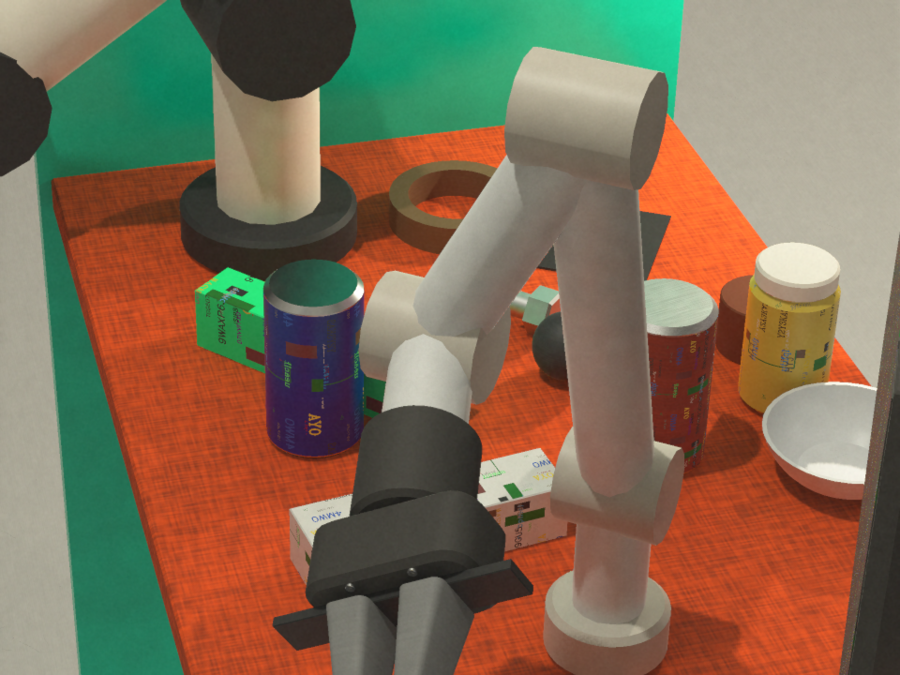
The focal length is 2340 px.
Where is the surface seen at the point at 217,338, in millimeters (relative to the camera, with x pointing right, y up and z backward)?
(-165, -1, -1668)

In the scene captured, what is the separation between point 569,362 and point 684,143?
732mm

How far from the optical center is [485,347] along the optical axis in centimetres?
120.7

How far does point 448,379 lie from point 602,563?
0.231 meters

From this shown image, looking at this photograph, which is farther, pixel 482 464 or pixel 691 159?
pixel 691 159

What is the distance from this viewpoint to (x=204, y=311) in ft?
5.454

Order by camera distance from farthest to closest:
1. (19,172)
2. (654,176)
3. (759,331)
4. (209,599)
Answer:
(19,172) → (654,176) → (759,331) → (209,599)

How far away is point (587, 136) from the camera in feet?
3.577

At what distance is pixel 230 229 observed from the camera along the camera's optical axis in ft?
5.751

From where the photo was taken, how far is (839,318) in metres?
3.175

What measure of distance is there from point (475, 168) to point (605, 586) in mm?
565

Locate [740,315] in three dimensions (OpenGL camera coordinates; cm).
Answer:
(20.6, 1.6, -165.9)

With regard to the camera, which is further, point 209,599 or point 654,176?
point 654,176

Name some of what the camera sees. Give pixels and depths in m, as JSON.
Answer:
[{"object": "jar", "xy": [788, 322], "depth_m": 1.576}, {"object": "can", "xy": [313, 358], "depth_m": 1.526}]

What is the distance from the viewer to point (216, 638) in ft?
4.667

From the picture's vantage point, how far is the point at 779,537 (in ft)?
4.977

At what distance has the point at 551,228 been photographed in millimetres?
1142

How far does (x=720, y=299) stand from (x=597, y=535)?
1.208ft
